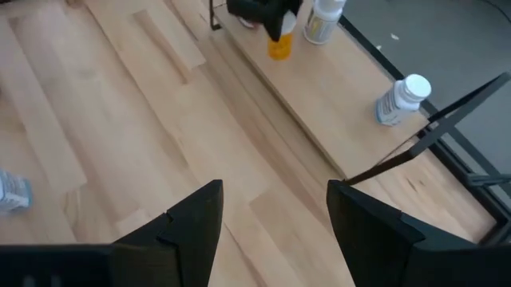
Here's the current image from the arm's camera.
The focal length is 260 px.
what is distance of the white cap at <417, 86> to the camera
Measure in mm.

369 millimeters

In the eye-in-hand camera, how far vertically is the white cap at <417, 86> from the gripper's approach line (mm)?

5 millimeters up

How far is the white-capped white bottle at <398, 104> from my fingertips (mm)?

354 millimeters

Gripper needs to go left or right to reach the white cap at <417, 86>?

Right

